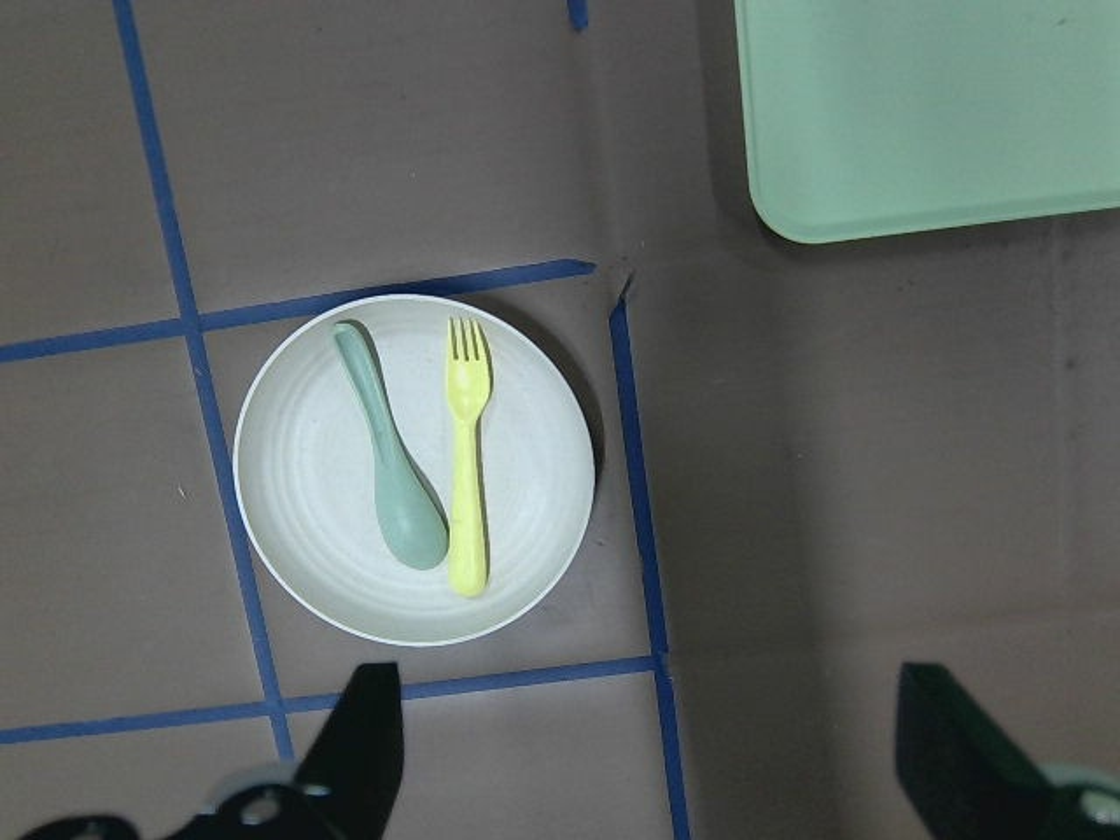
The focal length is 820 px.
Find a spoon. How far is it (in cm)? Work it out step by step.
Pixel: (410, 517)
Edge pixels: (333, 330), (430, 568)
Apparent span = √((430 − 333)² + (568 − 330)²) = 257 px
Physical span ≈ 15.4 cm
Distance from the camera = focal length × physical span ÷ apparent span = 820 × 15.4 ÷ 257 = 49.1 cm
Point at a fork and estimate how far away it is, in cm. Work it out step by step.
Pixel: (468, 354)
Edge pixels: (469, 319), (469, 595)
Apparent span = 595 − 319 = 276 px
Physical span ≈ 16.5 cm
Distance from the camera = focal length × physical span ÷ apparent span = 820 × 16.5 ÷ 276 = 49.0 cm
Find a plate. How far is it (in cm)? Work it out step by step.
Pixel: (301, 445)
Edge pixels: (235, 470), (594, 470)
Apparent span = 594 − 235 = 359 px
Physical span ≈ 20.6 cm
Distance from the camera = focal length × physical span ÷ apparent span = 820 × 20.6 ÷ 359 = 47.1 cm
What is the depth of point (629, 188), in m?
0.456
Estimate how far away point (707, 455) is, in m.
0.486
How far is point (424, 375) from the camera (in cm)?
47.8
